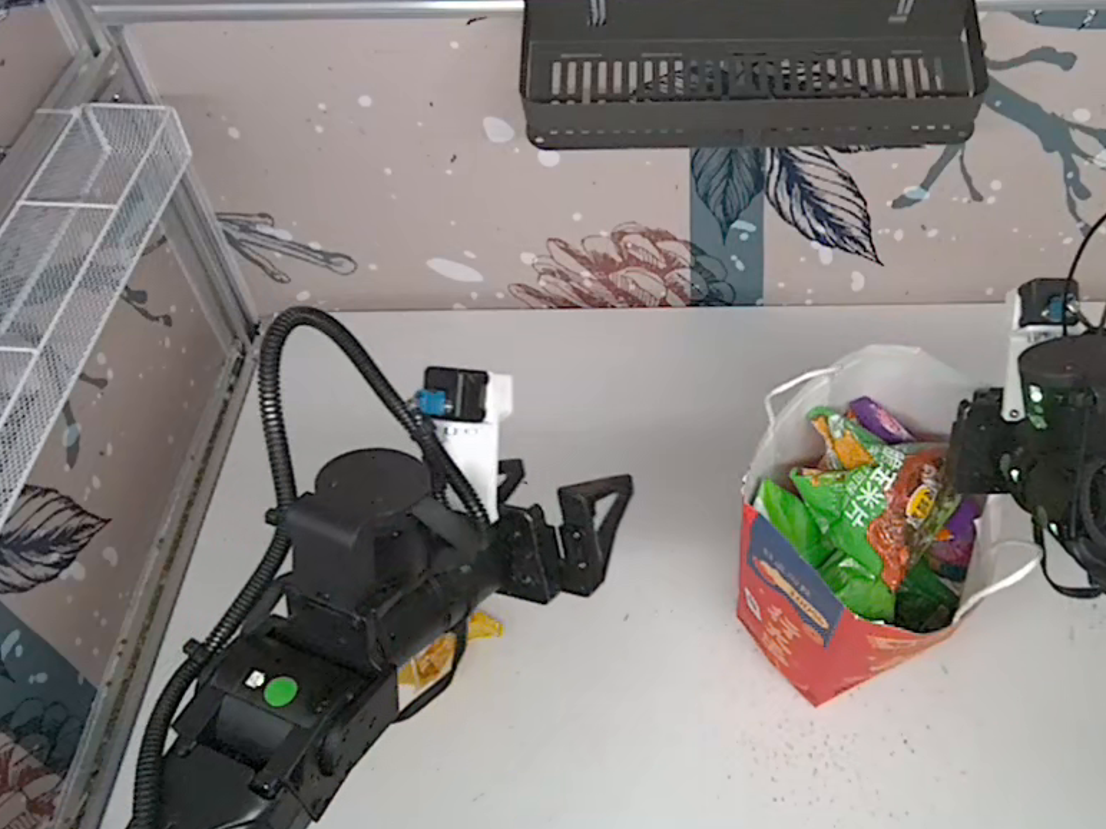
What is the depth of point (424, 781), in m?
0.86
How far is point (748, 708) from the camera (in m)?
0.93
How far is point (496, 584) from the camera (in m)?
0.62
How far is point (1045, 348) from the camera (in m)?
0.60
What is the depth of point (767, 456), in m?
0.78
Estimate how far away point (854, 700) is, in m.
0.92
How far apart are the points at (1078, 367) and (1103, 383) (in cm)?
2.3
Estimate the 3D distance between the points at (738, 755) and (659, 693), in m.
0.10
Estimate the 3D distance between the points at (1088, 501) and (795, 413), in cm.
26.6
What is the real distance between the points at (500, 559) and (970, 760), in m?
0.50
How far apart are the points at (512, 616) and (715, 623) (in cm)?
19.2
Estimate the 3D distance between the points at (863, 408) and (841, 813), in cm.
33.8
